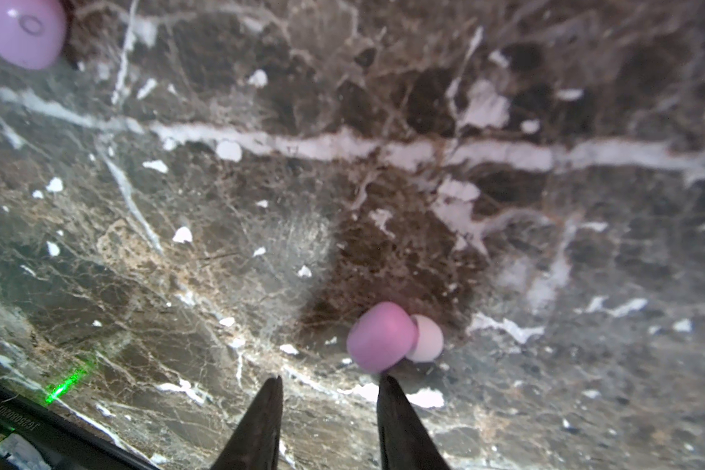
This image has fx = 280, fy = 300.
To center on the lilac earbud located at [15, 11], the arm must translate left.
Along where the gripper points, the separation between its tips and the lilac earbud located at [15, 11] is 0.024 m.
